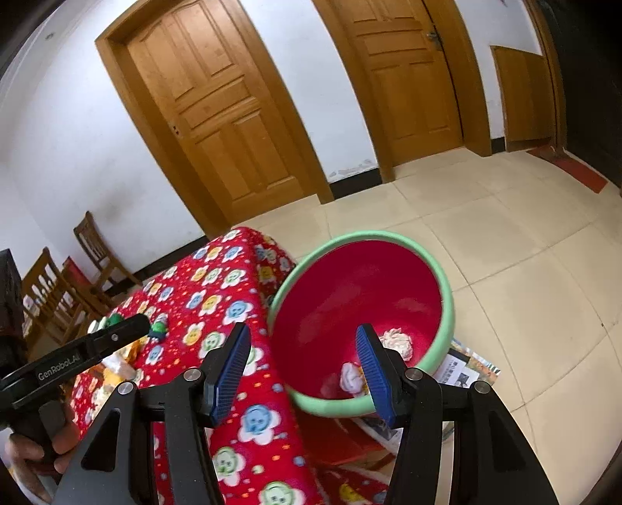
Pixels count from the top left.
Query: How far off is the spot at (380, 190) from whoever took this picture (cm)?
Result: 146.0cm
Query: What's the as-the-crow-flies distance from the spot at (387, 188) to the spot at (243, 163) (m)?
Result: 1.013m
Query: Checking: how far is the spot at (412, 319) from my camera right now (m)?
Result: 0.401m
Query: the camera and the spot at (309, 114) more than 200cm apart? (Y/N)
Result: N
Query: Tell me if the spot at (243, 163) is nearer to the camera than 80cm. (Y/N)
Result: N
